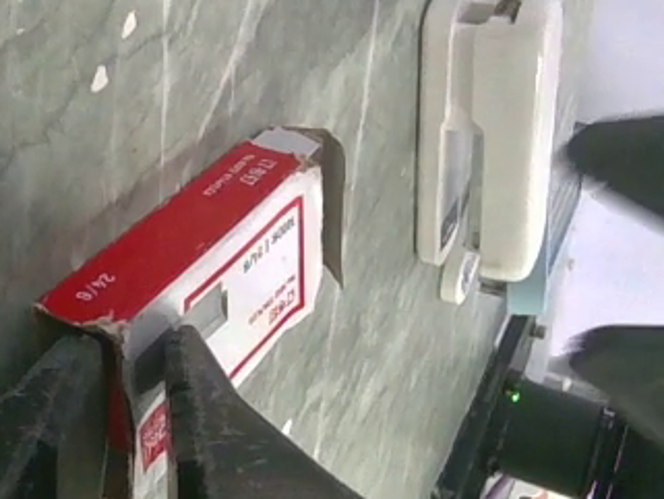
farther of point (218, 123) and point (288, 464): point (218, 123)
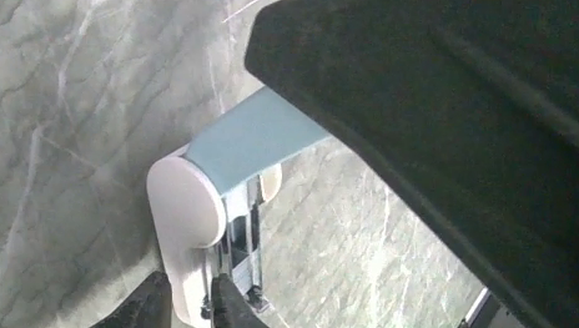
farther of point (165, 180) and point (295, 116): point (165, 180)
